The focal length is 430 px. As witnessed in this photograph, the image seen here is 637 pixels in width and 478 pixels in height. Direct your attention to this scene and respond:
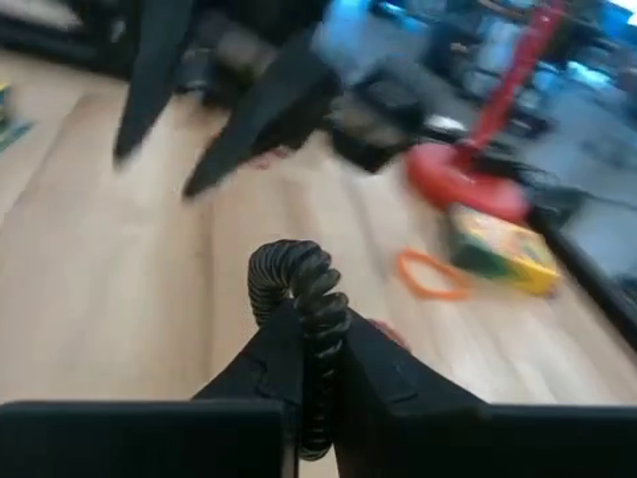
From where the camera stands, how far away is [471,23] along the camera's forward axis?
4.29 m

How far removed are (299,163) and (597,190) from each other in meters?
3.78

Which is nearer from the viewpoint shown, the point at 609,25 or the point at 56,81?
the point at 56,81

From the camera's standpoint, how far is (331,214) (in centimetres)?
40.6

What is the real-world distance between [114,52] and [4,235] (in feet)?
0.93

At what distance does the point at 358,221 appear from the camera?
41.6cm

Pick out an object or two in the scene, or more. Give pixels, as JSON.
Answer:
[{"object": "black coiled band", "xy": [312, 348]}]

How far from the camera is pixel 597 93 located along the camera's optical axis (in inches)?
167.00

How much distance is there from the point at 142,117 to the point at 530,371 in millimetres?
327

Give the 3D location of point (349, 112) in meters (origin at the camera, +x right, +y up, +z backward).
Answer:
(0.014, 0.058, -0.199)

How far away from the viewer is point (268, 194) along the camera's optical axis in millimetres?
394

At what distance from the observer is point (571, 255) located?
1.621ft

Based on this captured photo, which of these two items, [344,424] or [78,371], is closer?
[344,424]

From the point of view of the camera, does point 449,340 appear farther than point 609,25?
No

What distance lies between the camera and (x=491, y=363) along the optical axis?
0.33 metres

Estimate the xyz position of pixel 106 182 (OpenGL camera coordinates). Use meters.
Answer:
(-0.167, 0.045, -0.323)

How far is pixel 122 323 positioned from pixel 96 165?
0.16 m

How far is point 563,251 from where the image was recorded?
1.649 ft
